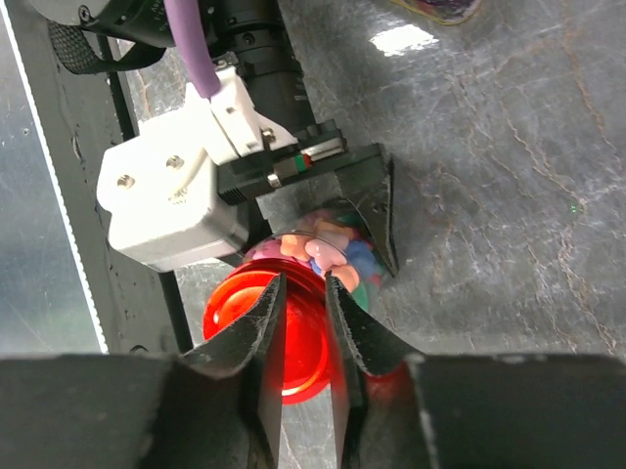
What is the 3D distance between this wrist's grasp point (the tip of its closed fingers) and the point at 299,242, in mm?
59

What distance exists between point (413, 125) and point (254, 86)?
10.8cm

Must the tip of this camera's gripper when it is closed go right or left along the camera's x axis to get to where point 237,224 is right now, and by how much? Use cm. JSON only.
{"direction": "left", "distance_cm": 2.3}

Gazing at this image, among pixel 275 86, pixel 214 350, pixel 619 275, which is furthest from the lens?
pixel 619 275

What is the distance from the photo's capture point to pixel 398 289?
27.1 cm

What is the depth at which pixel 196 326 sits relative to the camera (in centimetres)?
37.1

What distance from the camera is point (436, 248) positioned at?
0.253 metres

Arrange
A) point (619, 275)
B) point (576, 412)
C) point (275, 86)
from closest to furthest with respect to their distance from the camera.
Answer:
point (576, 412) < point (275, 86) < point (619, 275)

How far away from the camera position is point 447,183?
241mm

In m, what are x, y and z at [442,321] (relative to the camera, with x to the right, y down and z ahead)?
(0.090, 0.059, 0.262)

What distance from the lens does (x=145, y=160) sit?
5.04 inches

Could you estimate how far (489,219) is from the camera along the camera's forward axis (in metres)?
0.235

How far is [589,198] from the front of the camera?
210 mm

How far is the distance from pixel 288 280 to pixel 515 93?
170mm

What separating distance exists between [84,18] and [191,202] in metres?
0.076

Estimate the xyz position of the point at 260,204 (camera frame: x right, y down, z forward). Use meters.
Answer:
(-0.040, -0.025, 0.306)

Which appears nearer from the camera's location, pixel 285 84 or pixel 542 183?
pixel 285 84

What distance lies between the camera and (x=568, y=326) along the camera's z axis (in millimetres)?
228

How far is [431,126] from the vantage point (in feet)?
0.780

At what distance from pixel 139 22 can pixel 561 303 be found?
26.0 centimetres

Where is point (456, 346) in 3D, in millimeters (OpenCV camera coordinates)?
(100, 76, 261)

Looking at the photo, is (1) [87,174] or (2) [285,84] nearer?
(2) [285,84]

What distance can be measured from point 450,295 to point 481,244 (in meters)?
0.040

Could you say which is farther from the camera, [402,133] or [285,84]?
[402,133]

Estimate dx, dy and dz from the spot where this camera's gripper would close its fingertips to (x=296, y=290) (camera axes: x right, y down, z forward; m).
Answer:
(-0.004, 0.001, 0.003)

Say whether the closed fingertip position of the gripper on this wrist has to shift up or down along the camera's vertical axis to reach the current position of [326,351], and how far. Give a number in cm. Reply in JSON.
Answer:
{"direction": "down", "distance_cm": 2.6}

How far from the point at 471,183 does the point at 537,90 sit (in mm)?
60
